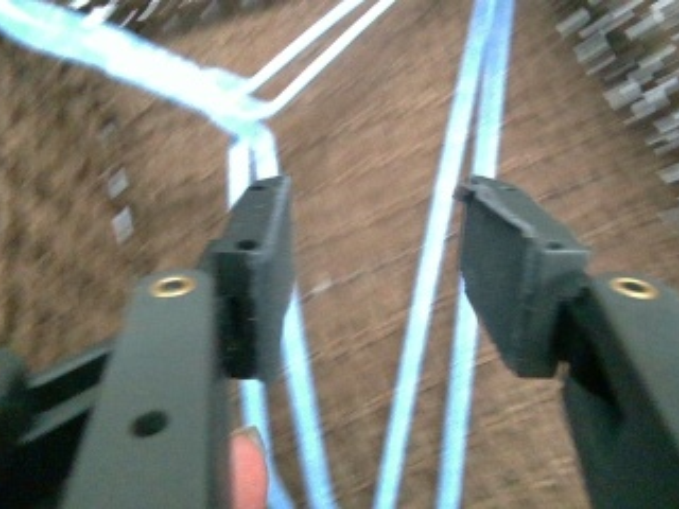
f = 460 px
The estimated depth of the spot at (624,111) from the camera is 226 millimetres.
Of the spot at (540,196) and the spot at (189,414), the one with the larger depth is the spot at (540,196).
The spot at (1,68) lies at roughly 169 millimetres from the camera.
